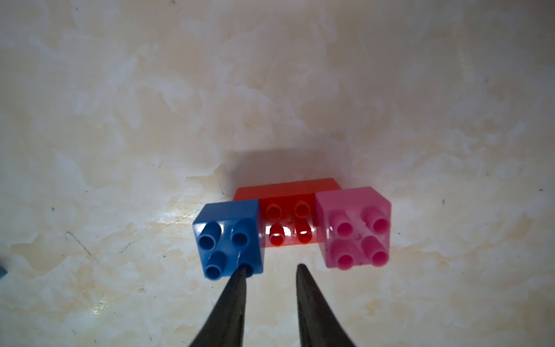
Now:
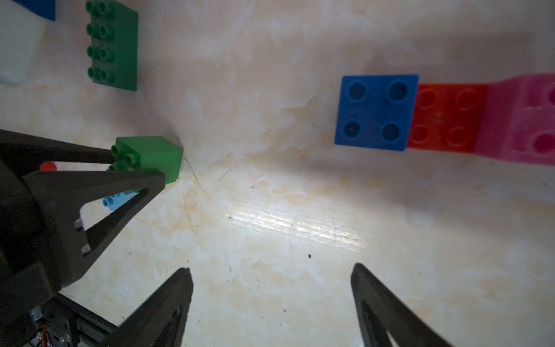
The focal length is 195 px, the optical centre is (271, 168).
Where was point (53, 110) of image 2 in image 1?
out of view
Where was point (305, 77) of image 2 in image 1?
[208, 145]
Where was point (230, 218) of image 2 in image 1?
[142, 289]
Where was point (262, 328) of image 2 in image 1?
out of view
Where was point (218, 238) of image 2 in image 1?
[131, 312]
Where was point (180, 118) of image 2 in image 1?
[52, 184]
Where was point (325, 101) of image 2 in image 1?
[232, 170]
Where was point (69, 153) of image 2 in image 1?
moved
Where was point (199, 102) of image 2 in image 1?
[78, 166]
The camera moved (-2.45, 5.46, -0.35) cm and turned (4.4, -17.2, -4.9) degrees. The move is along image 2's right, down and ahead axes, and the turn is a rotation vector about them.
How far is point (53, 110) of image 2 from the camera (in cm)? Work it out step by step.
Match in image 1: out of view, so can't triangulate
Depth ≈ 23.9 cm
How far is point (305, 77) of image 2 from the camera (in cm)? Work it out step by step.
Match in image 1: (208, 145)
Lens distortion: small, but non-square pixels can throw off triangulation
Depth ≈ 13.7 cm
